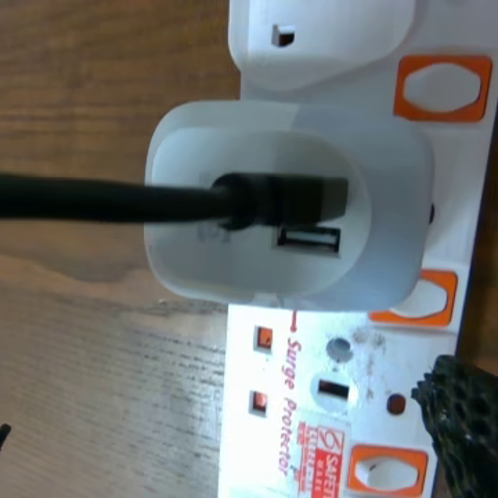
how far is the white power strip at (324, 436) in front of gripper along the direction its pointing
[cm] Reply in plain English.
The approach-axis offset between the TCP and the white power strip at (324, 436) is 3.2 cm.
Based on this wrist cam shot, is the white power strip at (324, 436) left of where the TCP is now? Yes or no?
no
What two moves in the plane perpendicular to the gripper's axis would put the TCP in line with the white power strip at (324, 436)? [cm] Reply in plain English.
The alignment correction needed for the white power strip at (324, 436) in the gripper frame is 4.4 cm to the right and 4.1 cm down.
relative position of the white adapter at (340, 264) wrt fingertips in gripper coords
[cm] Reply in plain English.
The move that takes the tool tip to the white adapter at (340, 264), in its own frame, is 3.3 cm to the right, 2.8 cm up and 1.3 cm forward.
